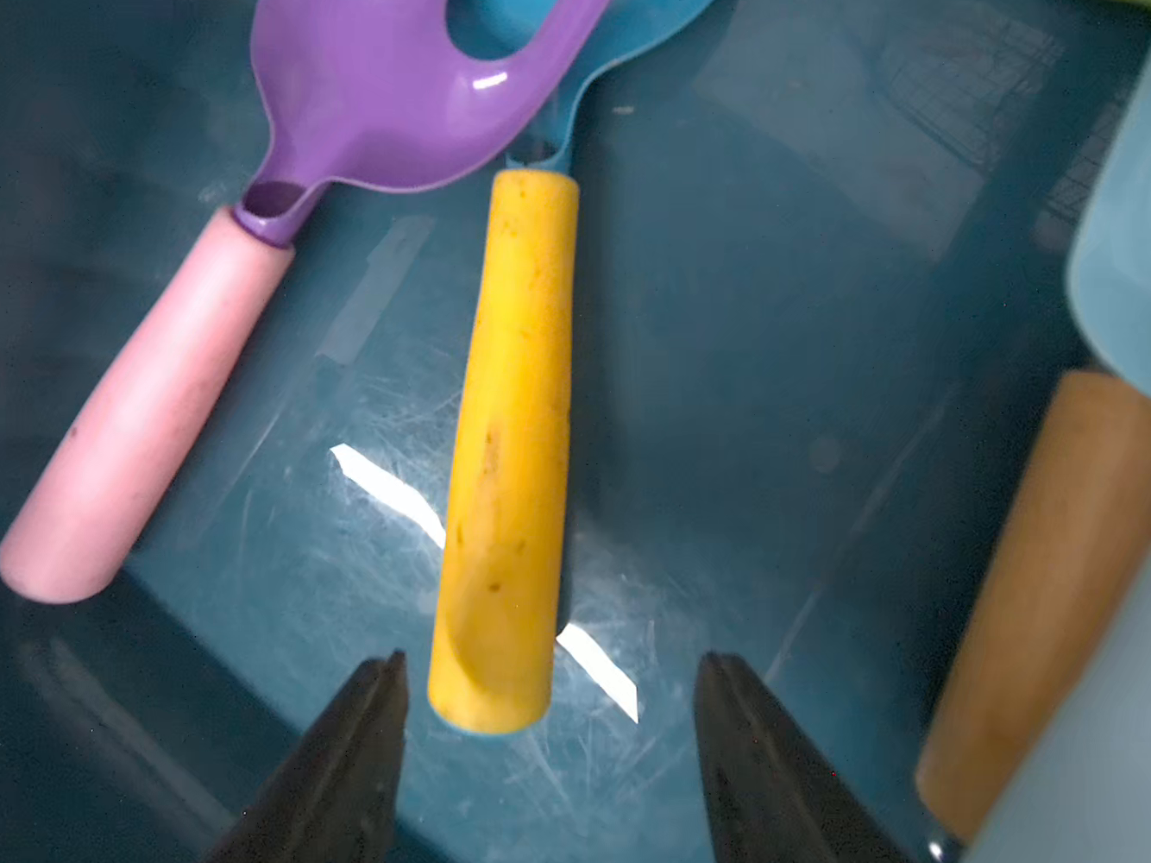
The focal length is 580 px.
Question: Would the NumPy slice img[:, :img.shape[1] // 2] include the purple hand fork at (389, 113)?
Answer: Yes

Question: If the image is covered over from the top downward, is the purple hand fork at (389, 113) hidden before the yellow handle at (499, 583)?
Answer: Yes

